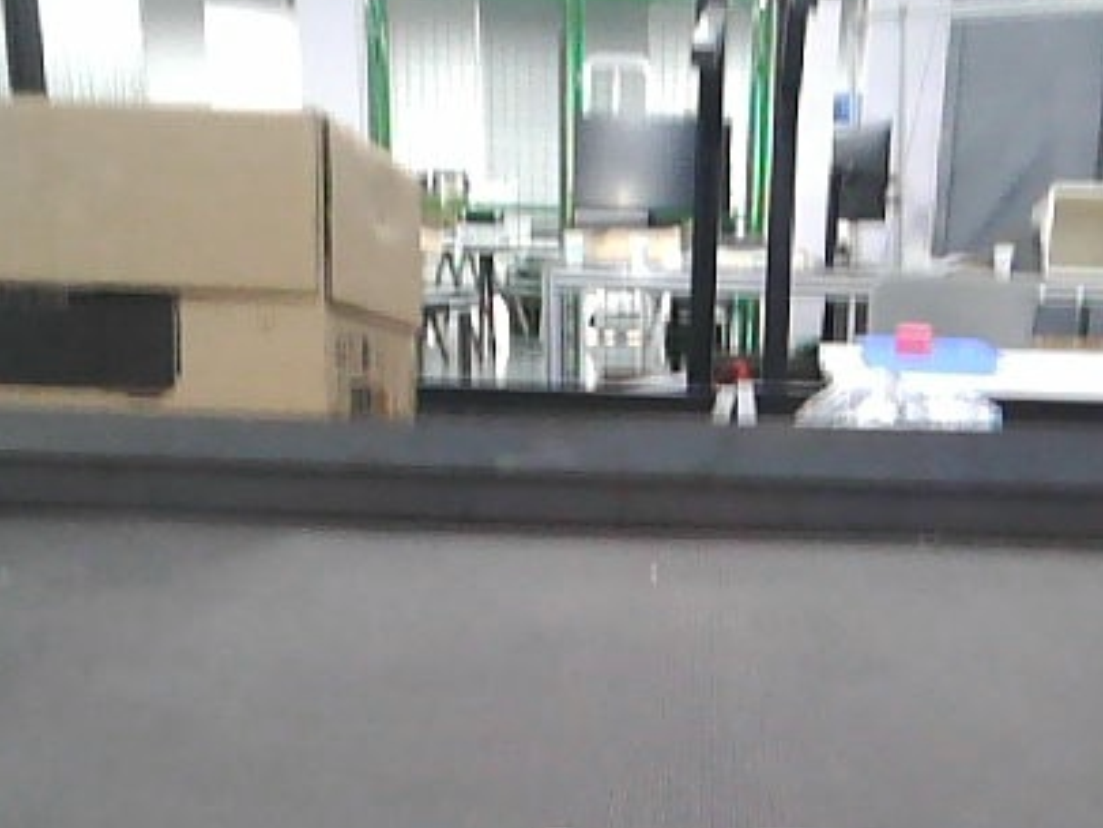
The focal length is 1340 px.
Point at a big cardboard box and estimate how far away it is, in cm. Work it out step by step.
Position in the image: (145, 257)
Endpoints: (123, 403), (137, 109)
Span in the image = sqrt((137 - 123)^2 + (403 - 109)^2) = 294 px
Actual span: about 20.2 cm
Distance from the camera = focal length * actual span / span in the image = 1340 * 20.2 / 294 = 92.1 cm
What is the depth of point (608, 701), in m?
0.662
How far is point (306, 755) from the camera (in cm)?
58.9
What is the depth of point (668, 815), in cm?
54.5
